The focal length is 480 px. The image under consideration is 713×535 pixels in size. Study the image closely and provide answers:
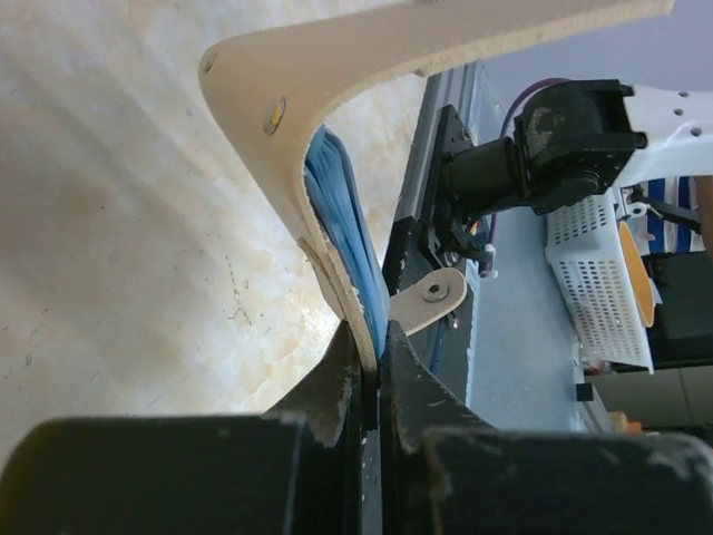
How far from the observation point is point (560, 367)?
2.269ft

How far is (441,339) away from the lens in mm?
366

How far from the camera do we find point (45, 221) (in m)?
0.152

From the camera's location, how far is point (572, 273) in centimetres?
74.3

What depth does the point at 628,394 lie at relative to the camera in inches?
166.99

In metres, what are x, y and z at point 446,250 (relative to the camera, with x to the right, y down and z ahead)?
(0.074, -0.014, 0.394)

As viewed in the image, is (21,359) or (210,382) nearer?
(21,359)

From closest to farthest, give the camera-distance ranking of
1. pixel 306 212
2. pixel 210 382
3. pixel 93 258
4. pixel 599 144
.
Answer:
pixel 306 212 < pixel 93 258 < pixel 210 382 < pixel 599 144

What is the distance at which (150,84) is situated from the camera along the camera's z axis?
0.196m

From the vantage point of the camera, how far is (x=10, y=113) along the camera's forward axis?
15.0 centimetres

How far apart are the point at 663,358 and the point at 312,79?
486.8 cm

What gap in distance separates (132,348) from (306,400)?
0.107 m

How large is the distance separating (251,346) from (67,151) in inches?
4.04

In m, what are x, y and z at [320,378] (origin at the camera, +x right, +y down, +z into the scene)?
(-0.007, 0.022, 0.097)

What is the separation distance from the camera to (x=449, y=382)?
0.362 metres

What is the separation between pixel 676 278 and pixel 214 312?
479.1 cm

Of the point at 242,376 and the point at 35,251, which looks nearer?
the point at 35,251
